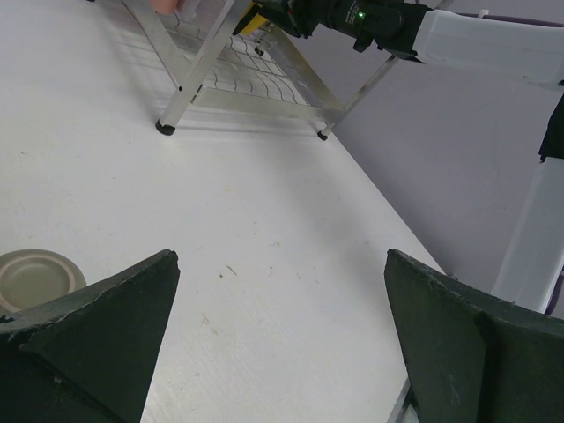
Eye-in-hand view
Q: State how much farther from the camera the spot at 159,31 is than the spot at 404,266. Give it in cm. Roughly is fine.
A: 31
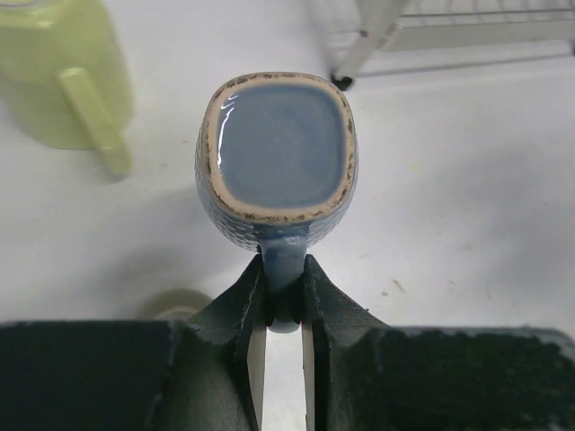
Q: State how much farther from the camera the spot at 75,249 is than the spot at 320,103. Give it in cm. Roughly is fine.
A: 14
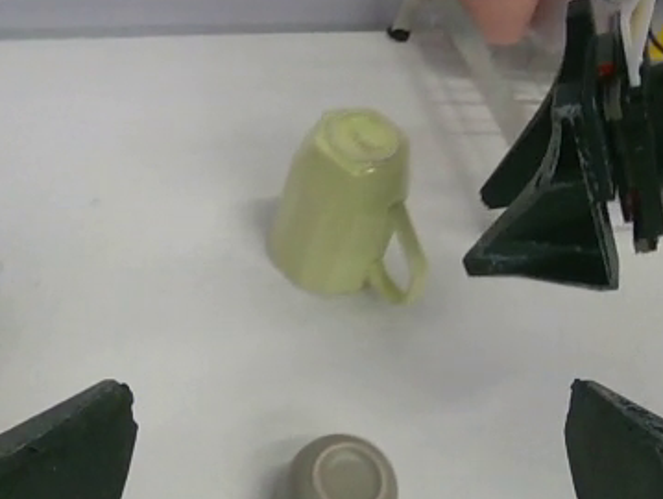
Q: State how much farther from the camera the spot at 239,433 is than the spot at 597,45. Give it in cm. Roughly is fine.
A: 11
